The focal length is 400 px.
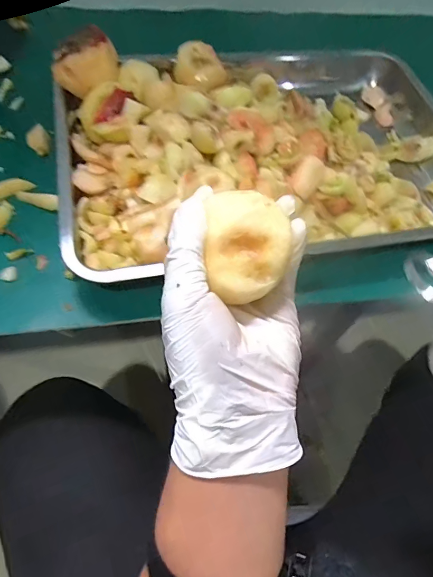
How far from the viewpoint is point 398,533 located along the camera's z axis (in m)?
0.427

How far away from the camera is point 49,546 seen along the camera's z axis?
39.7 cm

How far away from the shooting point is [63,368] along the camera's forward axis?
47.62 inches

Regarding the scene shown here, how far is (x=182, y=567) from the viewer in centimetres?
21.9

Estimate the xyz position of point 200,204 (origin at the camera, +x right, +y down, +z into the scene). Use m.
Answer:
(-0.009, -0.049, 0.230)

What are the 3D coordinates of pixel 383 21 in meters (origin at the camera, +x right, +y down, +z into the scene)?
(0.339, -0.543, 0.806)

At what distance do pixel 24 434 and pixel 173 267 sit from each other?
316mm

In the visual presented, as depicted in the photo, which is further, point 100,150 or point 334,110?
point 334,110

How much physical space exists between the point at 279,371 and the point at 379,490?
331 millimetres

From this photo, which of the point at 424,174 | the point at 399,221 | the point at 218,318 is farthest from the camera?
the point at 424,174

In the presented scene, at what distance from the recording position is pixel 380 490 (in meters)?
0.450

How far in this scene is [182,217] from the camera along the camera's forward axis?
22.6 cm

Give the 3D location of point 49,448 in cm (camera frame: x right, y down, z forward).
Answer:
(-18.0, 17.3, 42.9)

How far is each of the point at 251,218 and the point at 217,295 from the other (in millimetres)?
48

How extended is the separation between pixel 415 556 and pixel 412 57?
871mm

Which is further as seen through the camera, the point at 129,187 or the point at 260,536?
the point at 129,187

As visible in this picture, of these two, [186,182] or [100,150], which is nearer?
[186,182]

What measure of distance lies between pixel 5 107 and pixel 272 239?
0.513m

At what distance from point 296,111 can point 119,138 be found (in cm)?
25.4

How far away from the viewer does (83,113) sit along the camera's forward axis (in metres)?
0.453

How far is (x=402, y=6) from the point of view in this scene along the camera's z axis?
1.082 meters

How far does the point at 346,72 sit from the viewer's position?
64.4 cm

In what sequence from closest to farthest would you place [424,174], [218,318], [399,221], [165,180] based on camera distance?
1. [218,318]
2. [165,180]
3. [399,221]
4. [424,174]
